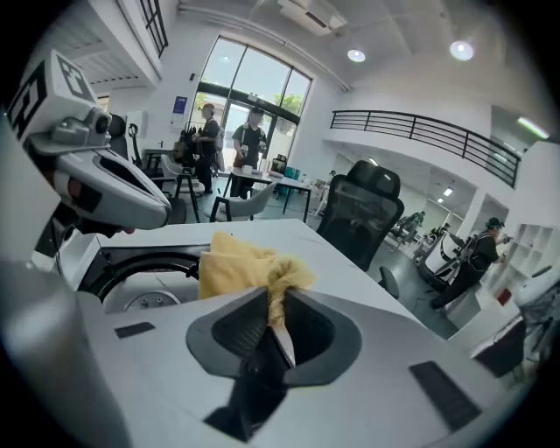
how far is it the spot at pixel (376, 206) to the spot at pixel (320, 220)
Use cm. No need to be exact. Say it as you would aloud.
Two hundred twenty centimetres
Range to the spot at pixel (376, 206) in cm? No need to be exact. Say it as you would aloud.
Seventy-three centimetres
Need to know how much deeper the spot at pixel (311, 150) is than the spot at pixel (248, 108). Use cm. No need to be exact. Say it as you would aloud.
One hundred twenty-eight centimetres
